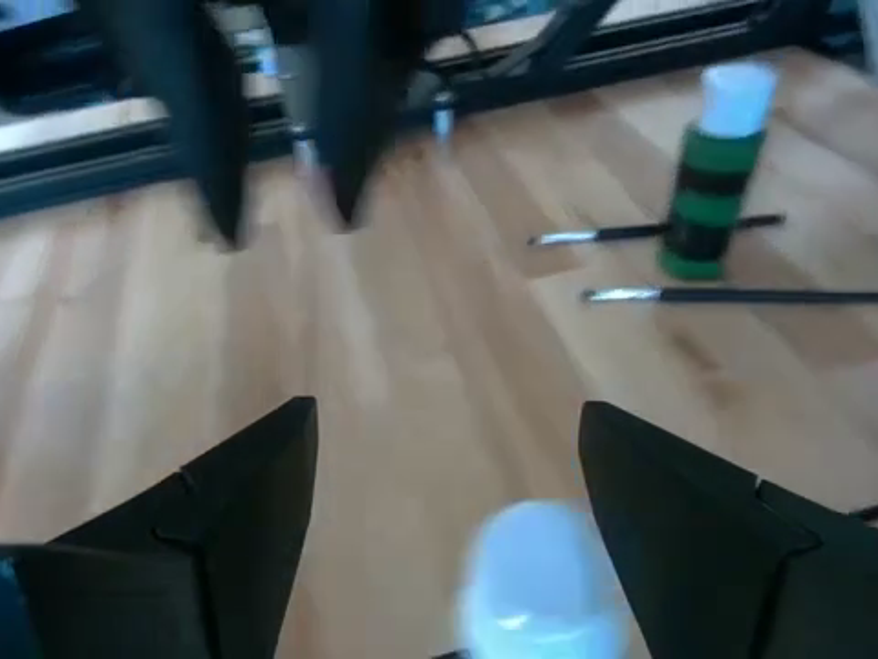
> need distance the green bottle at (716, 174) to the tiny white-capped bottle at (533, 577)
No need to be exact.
Approximately 0.22 m
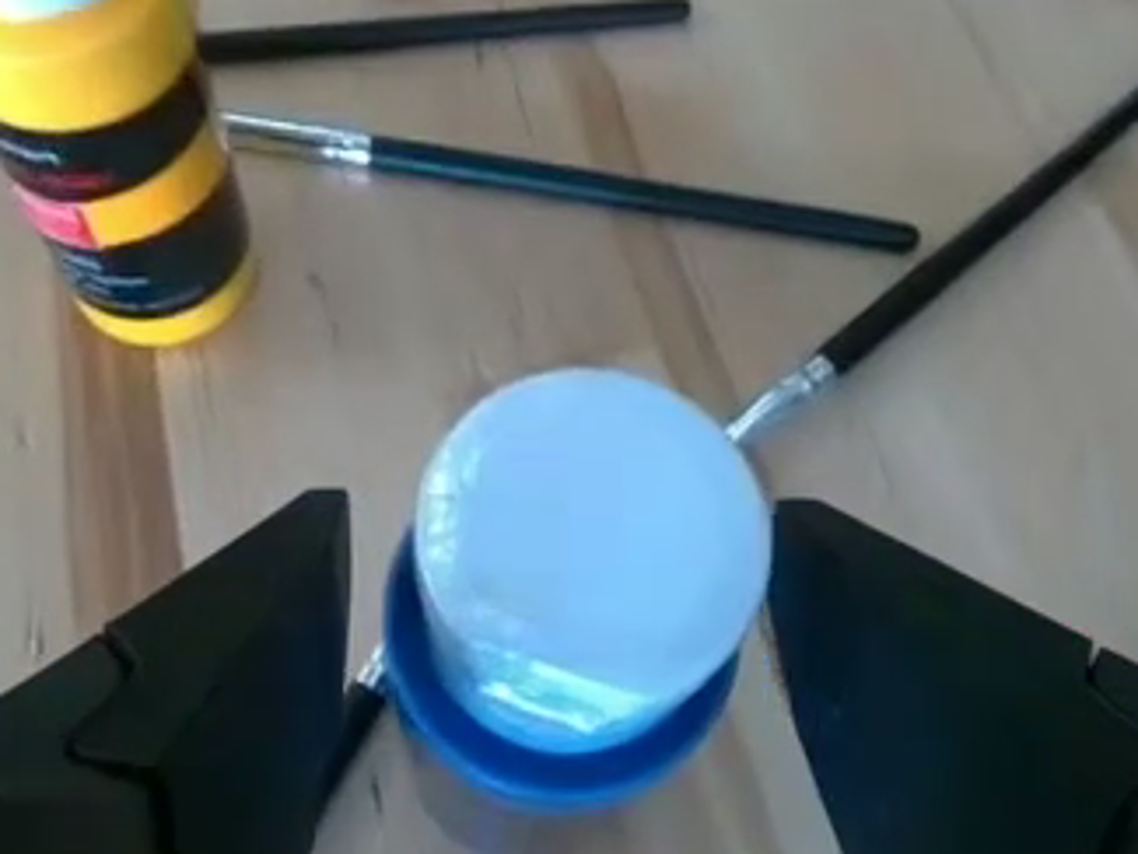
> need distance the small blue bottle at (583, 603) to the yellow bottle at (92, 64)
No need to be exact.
Approximately 0.10 m
